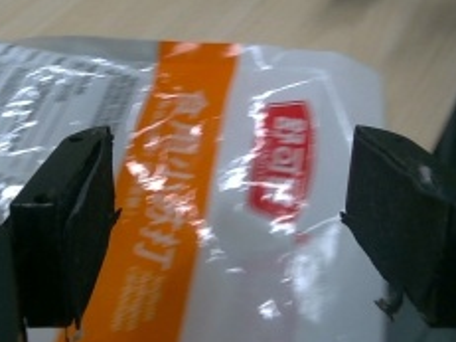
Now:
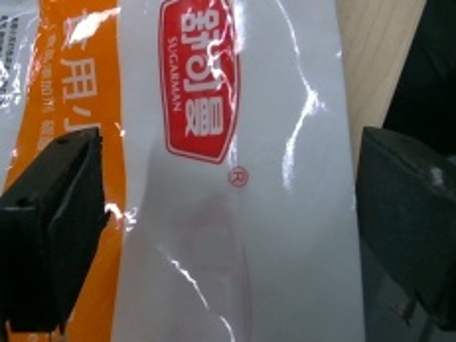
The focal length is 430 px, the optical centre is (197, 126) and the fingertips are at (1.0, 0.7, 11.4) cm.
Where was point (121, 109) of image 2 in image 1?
[213, 170]
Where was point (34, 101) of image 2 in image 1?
[138, 145]
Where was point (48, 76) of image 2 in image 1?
[154, 129]
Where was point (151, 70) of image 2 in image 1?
[244, 147]
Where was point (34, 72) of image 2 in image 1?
[142, 123]
